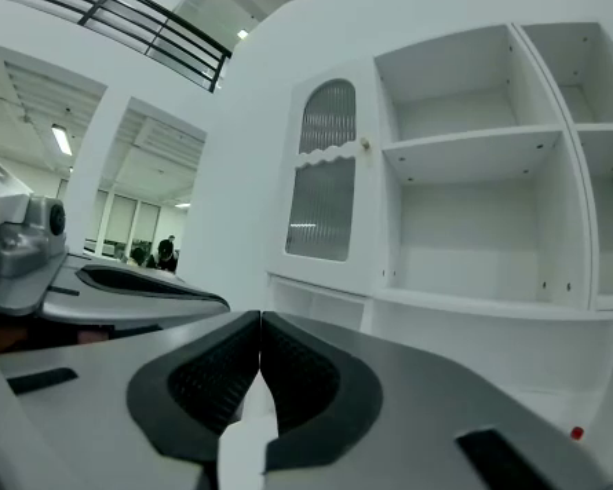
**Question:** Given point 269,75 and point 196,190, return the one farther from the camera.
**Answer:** point 196,190

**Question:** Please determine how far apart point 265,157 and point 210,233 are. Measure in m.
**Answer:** 0.649 metres

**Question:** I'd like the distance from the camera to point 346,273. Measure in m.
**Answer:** 0.449 metres

